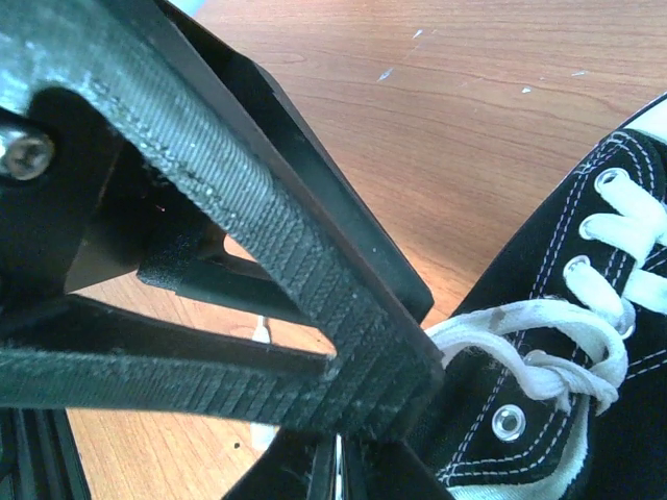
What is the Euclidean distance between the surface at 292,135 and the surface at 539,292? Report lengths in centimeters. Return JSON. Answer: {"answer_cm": 9.3}
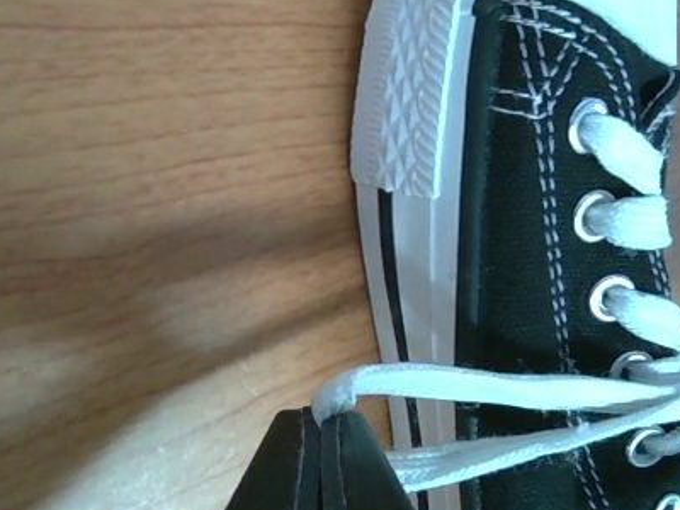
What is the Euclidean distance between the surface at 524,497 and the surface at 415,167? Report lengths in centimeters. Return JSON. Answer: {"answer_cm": 6.1}
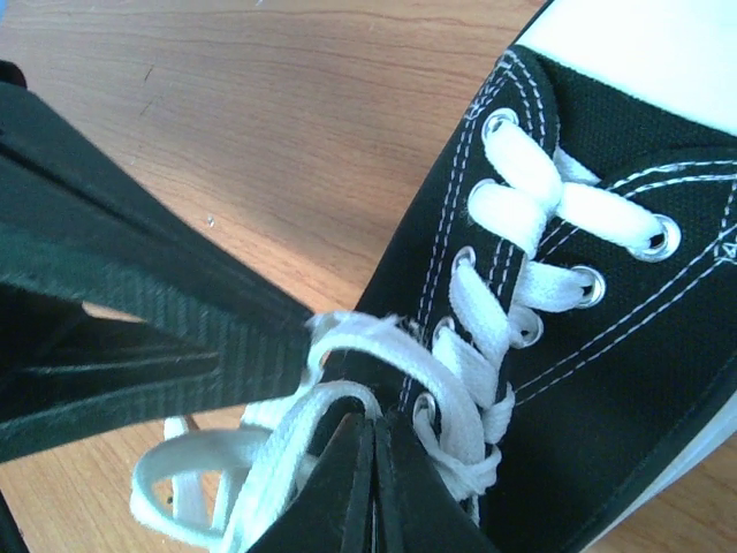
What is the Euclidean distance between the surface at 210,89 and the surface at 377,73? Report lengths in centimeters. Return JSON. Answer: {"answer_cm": 10.9}
